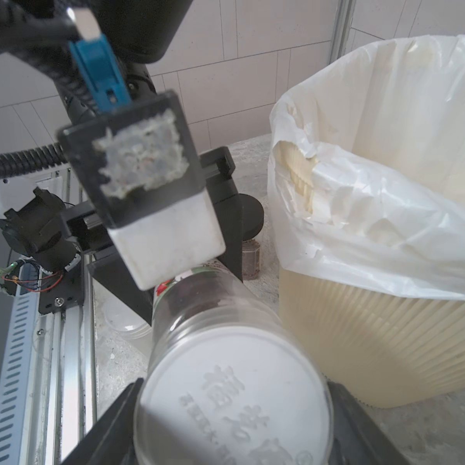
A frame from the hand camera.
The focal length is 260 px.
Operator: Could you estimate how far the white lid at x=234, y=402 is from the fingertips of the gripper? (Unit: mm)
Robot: roughly 20 mm
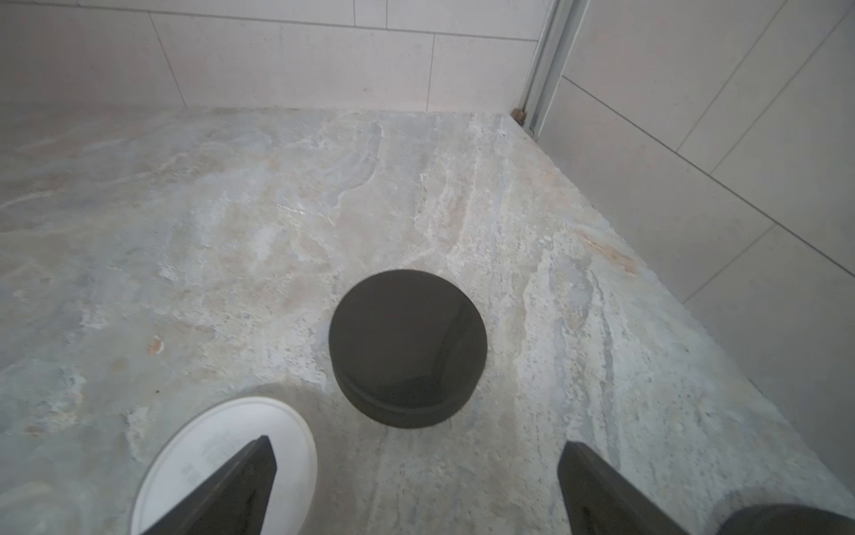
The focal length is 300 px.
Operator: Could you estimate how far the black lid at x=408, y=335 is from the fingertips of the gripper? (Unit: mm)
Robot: roughly 72 mm
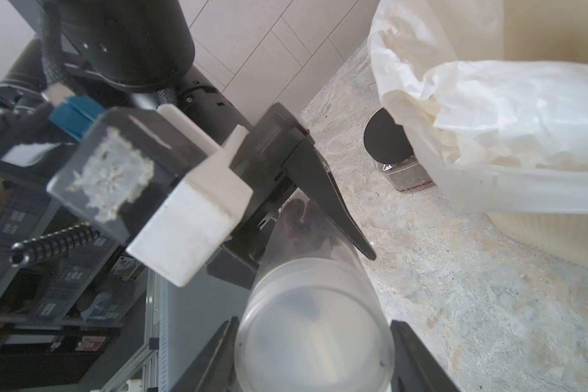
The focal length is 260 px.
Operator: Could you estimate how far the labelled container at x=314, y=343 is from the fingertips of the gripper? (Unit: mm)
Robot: roughly 10 mm
